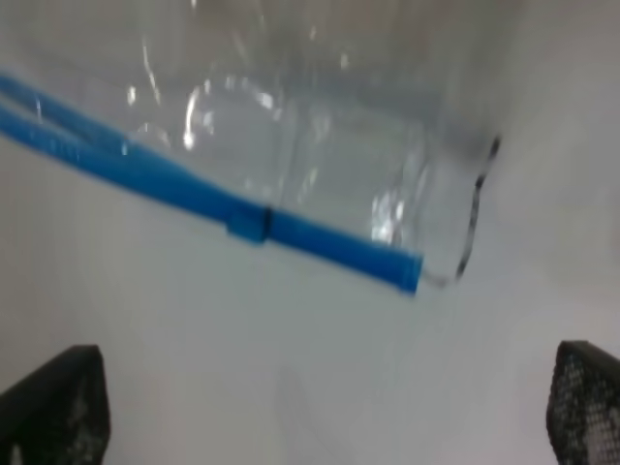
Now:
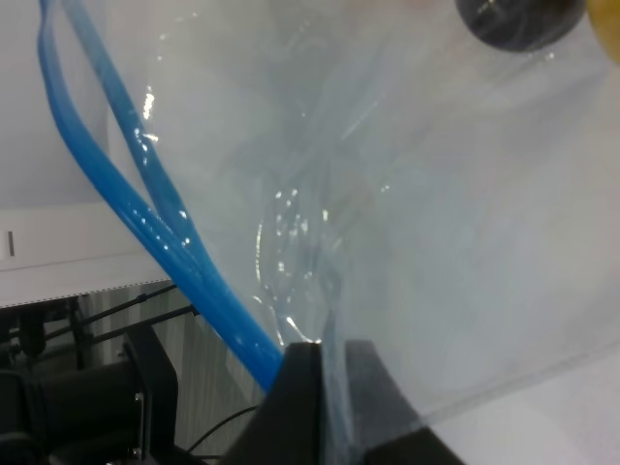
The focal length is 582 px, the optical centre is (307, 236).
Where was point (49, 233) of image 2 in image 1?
out of view
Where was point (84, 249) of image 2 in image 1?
out of view
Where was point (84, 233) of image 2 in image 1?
out of view
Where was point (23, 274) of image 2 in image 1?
out of view
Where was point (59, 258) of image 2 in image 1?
out of view
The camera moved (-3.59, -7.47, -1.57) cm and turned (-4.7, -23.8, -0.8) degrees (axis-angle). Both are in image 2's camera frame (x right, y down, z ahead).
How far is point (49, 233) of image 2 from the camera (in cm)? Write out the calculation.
Same point in image 1: out of view, so can't triangulate
Estimated depth ~ 93.1 cm
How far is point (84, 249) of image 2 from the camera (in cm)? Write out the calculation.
Same point in image 1: out of view, so can't triangulate
Estimated depth ~ 97.6 cm
